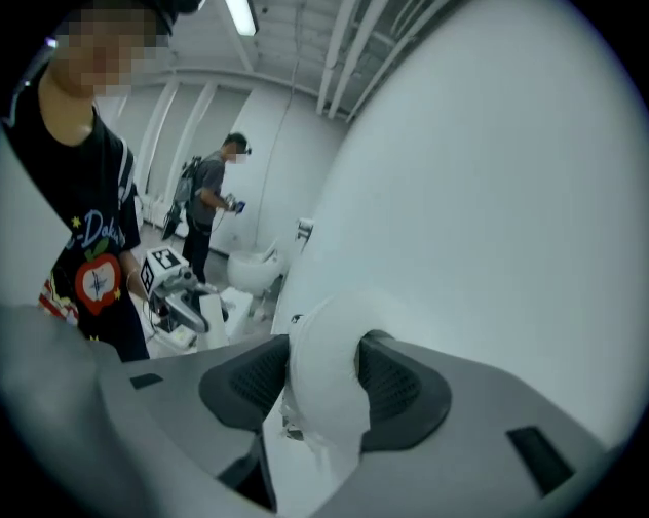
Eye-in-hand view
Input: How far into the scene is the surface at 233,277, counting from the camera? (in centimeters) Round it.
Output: approx. 173cm
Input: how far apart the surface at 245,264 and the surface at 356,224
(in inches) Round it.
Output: approx. 64in
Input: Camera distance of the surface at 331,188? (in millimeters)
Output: approx. 1199mm
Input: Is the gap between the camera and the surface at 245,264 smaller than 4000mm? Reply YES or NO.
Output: YES
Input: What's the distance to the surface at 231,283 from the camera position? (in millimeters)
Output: approx. 1782mm
